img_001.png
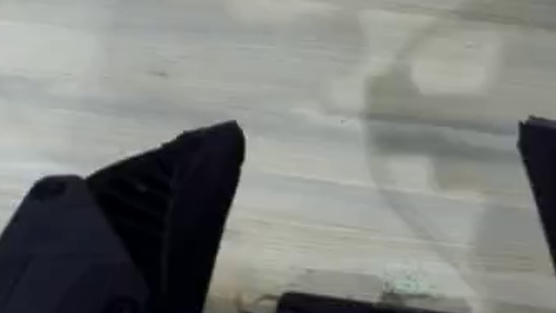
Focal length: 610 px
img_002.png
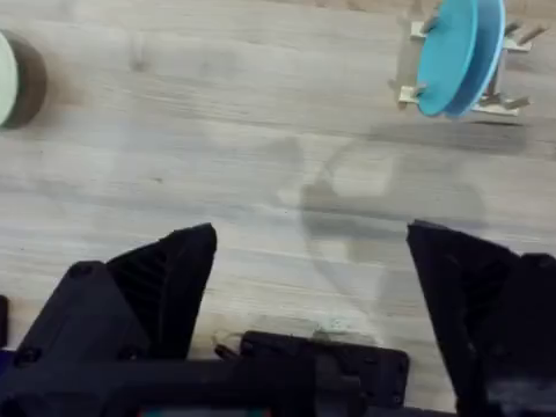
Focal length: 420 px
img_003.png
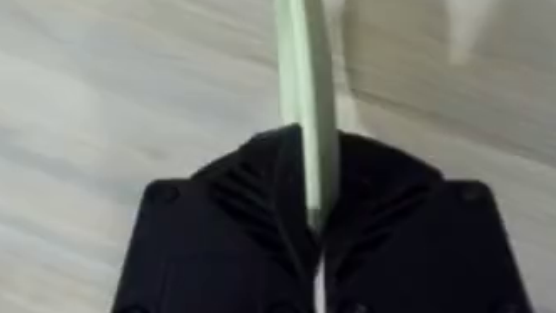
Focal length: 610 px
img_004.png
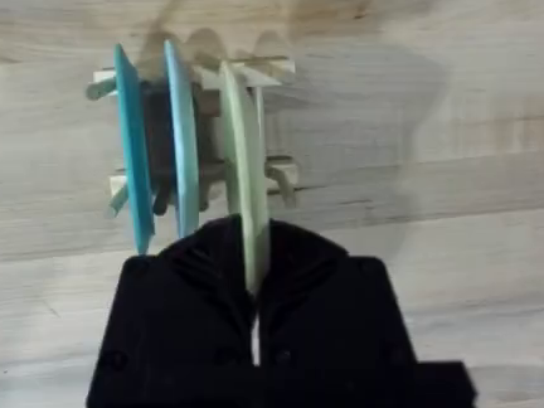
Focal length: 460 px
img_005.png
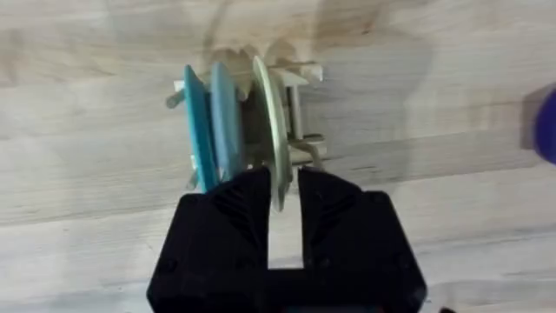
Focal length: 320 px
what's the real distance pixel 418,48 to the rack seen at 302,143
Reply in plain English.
The rack seen at 302,143 lies at a distance from pixel 418,48 of about 13.3 centimeters.
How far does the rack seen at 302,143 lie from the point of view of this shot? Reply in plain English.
The depth of the rack seen at 302,143 is 29.9 centimeters.
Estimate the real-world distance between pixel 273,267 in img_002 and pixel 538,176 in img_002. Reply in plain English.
As the crow flies, pixel 273,267 in img_002 to pixel 538,176 in img_002 is 31.9 centimeters.
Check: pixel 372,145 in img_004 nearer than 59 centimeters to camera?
Yes
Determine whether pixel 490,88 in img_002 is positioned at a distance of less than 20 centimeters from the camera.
No
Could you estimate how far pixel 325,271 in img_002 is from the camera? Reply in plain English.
Pixel 325,271 in img_002 is at a depth of 49.7 centimeters.
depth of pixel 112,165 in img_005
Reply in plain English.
In camera coordinates, pixel 112,165 in img_005 has a depth of 31.3 centimeters.
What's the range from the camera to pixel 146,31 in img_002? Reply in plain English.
The camera sees pixel 146,31 in img_002 at a depth of 48.8 centimeters.
